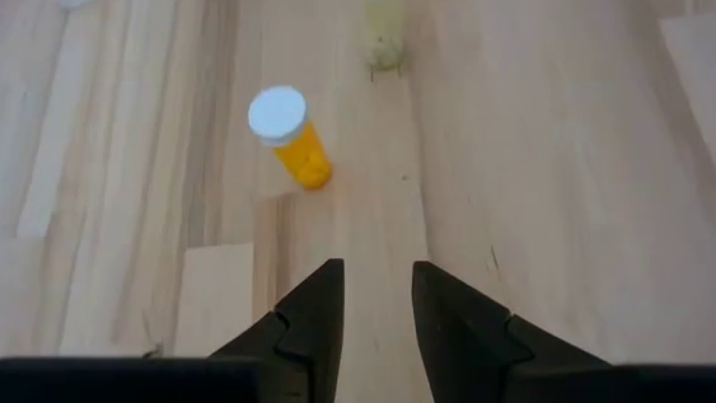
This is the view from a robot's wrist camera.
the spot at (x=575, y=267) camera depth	199 millimeters.
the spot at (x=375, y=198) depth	228 millimeters.
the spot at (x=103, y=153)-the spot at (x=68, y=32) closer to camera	The spot at (x=103, y=153).
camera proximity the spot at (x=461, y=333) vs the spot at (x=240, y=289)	The spot at (x=461, y=333).
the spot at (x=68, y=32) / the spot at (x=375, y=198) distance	286 millimeters.
